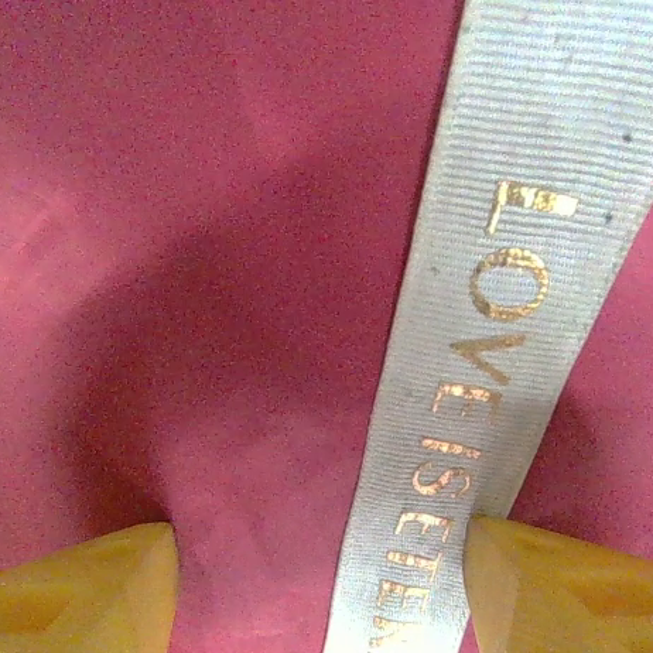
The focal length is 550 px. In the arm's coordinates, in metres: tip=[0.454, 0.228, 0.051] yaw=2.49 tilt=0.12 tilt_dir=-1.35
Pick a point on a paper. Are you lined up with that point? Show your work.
Paper: pixel (142, 283)
Spot straight below the gripper: (322, 542)
Error right in the picture ≈ -0.024 m
Error up in the picture ≈ 0.047 m
Picture right, in the arm's axes = (cos(yaw), sin(yaw)) = (cos(2.49), sin(2.49)) = (-0.795, 0.606)
Picture up, in the arm's axes = (-sin(yaw), cos(yaw)) = (-0.606, -0.795)
Move = error right * picture right + error up * picture up = -0.024 * (-0.795, 0.606) + 0.047 * (-0.606, -0.795) = (-0.009, -0.052) m
New position = tip + move = (0.454, 0.228) + (-0.009, -0.052) = (0.445, 0.176) m
Length of the move = sqrt((-0.009)^2 + (-0.052)^2) = 0.053 m
Lined up (within 0.02 m)? 0.053 >= 0.02, so no
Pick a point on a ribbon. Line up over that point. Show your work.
Ribbon: pixel (496, 354)
Spot straight below the gripper: (322, 542)
Error right in the picture ≈ 0.024 m
Error up in the picture ≈ 0.037 m
Picture right, in the arm's axes = (cos(yaw), sin(yaw)) = (cos(2.49), sin(2.49)) = (-0.795, 0.606)
Picture up, in the arm's axes = (-sin(yaw), cos(yaw)) = (-0.606, -0.795)
Move = error right * picture right + error up * picture up = 0.024 * (-0.795, 0.606) + 0.037 * (-0.606, -0.795) = (-0.042, -0.015) m
New position = tip + move = (0.454, 0.228) + (-0.042, -0.015) = (0.412, 0.213) m
Length of the move = sqrt((-0.042)^2 + (-0.015)^2) = 0.045 m
Already lined up (within 0.02 m)? 0.045 >= 0.02, so no
